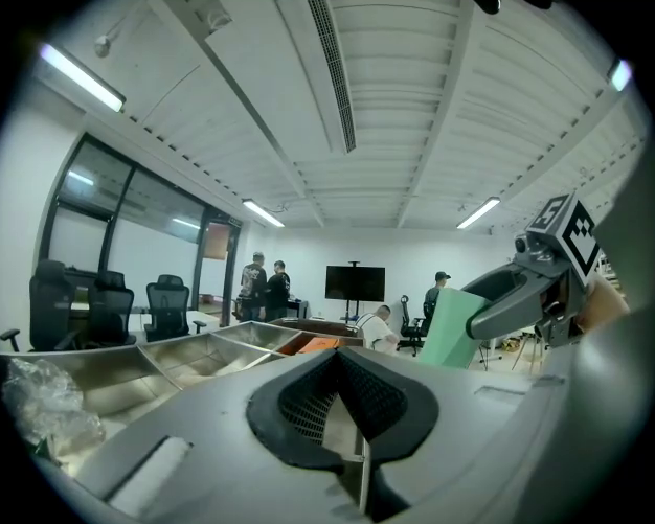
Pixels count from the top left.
### Judging from the image, how far is the spot at pixel (224, 250) from the spot at pixel (222, 200), in cm? Reply in plain English.
My estimate is 116 cm.

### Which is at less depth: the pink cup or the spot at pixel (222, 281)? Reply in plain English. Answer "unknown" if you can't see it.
unknown

### Where in the image can you see the green container? Answer "unknown" if you can't see it.
(452, 328)

